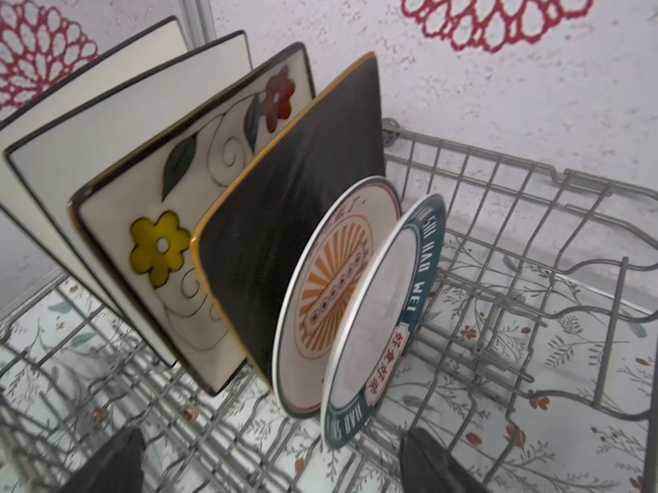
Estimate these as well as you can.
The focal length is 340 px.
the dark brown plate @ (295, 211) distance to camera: 23 cm.
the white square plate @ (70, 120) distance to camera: 20 cm.
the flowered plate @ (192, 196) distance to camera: 22 cm.
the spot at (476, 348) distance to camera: 33 cm.
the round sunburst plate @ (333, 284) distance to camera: 26 cm.
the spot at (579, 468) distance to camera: 29 cm.
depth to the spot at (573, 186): 37 cm.
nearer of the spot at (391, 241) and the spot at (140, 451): The spot at (140, 451).
